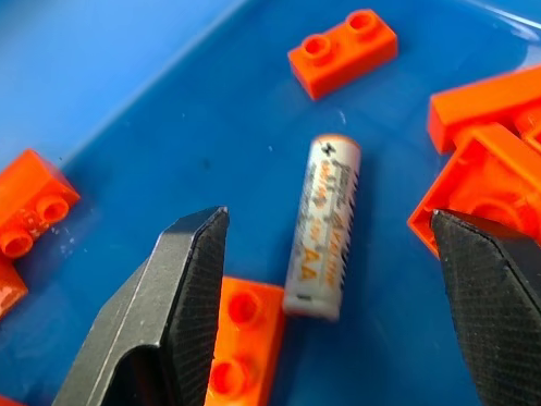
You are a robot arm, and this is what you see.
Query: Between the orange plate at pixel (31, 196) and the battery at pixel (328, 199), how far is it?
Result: Close to 9.3 centimeters.
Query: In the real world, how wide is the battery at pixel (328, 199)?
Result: Probably around 1.4 centimeters.
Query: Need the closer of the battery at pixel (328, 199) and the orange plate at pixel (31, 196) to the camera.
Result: Looks like the battery.
